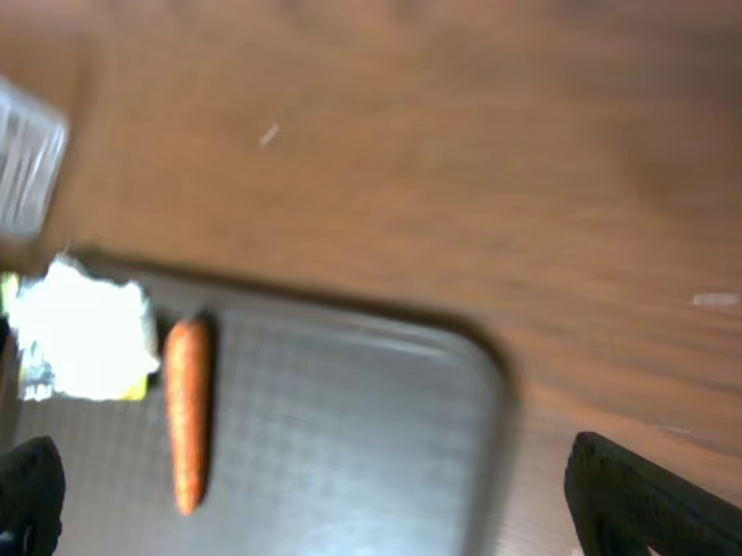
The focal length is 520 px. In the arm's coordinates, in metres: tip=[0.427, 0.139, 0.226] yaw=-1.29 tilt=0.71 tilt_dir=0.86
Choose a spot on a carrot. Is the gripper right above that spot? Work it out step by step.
Carrot: at (187, 348)
Where the gripper would land: (473, 402)
Offset right in the picture ≈ -0.186 m
Offset up in the picture ≈ 0.031 m
Picture right, in the arm's axes = (cos(yaw), sin(yaw)) = (cos(-1.29), sin(-1.29)) = (0.277, -0.961)
Picture up, in the arm's axes = (-sin(yaw), cos(yaw)) = (0.961, 0.277)
Move = offset right × picture right + offset up × picture up = -0.186 × (0.277, -0.961) + 0.031 × (0.961, 0.277) = (-0.022, 0.187) m
Goal = tip + move = (0.427, 0.139) + (-0.022, 0.187) = (0.405, 0.326) m
Distance to move = √((-0.022)² + 0.187²) = 0.188 m
Lined up (within 0.02 m)? 0.188 ≥ 0.02, so no
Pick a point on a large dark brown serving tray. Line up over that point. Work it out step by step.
Large dark brown serving tray: at (366, 395)
Where the gripper would land: (473, 402)
Offset right in the picture ≈ -0.066 m
Offset up in the picture ≈ 0.001 m
Picture right, in the arm's axes = (cos(yaw), sin(yaw)) = (cos(-1.29), sin(-1.29)) = (0.277, -0.961)
Picture up, in the arm's axes = (-sin(yaw), cos(yaw)) = (0.961, 0.277)
Move = offset right × picture right + offset up × picture up = -0.066 × (0.277, -0.961) + 0.001 × (0.961, 0.277) = (-0.017, 0.064) m
Goal = tip + move = (0.427, 0.139) + (-0.017, 0.064) = (0.410, 0.203) m
Distance to move = √((-0.017)² + 0.064²) = 0.066 m
Lined up before moving (within 0.02 m)? 0.066 ≥ 0.02, so no
